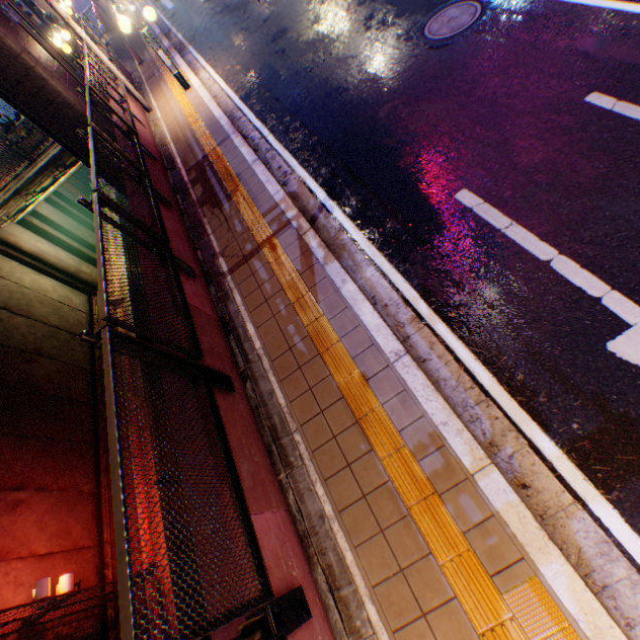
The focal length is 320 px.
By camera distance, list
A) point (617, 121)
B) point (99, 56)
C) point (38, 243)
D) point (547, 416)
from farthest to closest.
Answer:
point (38, 243) → point (99, 56) → point (617, 121) → point (547, 416)

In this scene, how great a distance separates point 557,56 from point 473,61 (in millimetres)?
1311

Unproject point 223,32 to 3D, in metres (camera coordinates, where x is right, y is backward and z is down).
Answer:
(-3.57, -12.00, -10.61)

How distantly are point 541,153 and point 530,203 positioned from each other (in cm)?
85

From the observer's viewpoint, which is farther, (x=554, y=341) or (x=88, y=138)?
(x=88, y=138)

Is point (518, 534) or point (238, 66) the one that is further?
point (238, 66)

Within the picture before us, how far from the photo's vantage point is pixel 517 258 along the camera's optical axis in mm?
3980

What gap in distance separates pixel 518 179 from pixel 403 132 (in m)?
2.32

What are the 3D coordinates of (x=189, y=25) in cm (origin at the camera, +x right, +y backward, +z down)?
(-570, -1425, -1290)

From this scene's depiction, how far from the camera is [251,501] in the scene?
3185 millimetres

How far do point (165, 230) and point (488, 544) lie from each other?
5.75m

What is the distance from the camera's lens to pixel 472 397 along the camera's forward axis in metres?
3.55

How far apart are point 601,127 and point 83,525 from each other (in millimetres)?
17395

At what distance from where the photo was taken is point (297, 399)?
423cm

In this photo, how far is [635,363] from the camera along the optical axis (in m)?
3.09

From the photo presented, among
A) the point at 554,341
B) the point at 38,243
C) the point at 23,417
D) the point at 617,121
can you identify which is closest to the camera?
the point at 554,341

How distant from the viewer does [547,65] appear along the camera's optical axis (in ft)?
16.5

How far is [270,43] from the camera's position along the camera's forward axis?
9800 mm

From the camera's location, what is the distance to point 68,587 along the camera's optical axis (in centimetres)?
849

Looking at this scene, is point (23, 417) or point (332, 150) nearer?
point (332, 150)

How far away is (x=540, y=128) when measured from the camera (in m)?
4.60

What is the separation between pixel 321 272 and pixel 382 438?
2.54m

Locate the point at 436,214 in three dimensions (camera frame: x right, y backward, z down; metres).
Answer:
(1.72, -4.75, -1.55)
